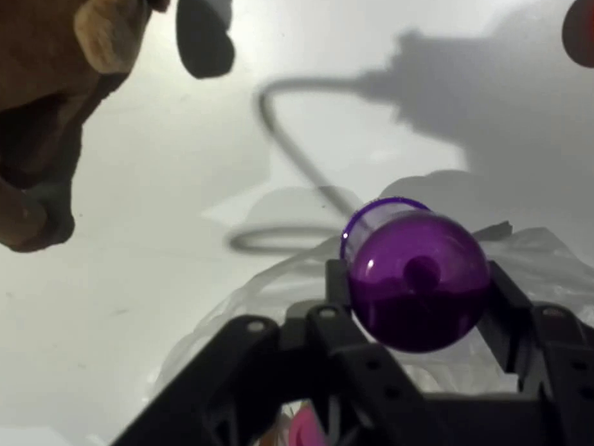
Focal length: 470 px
Which sits in front relative to the camera, the surface at (6, 295) or the surface at (386, 151)? Tell me briefly.
Answer: The surface at (386, 151).
which of the surface at (586, 365) and the surface at (85, 145) does the camera see from farther away
Tell me briefly.
Answer: I'd go with the surface at (85, 145).
Estimate the distance from the camera to the surface at (229, 40). Tell me briefly.
Answer: About 239 millimetres from the camera.
What's the distance from my viewpoint to the surface at (36, 167)? Tell me briefly.
Answer: The depth is 250 millimetres.
I want to know how far the surface at (260, 155) is from the surface at (6, 295). Tell me briefly.
Answer: Best guess: 180 millimetres.
How far away does the surface at (260, 155) sit from the point where this was shot? Tell me briefly.
Answer: That's 257 millimetres.
I'd like to know the distance between the surface at (586, 365) and the surface at (229, 40). Tell me briefly.
Answer: It's about 211 millimetres.
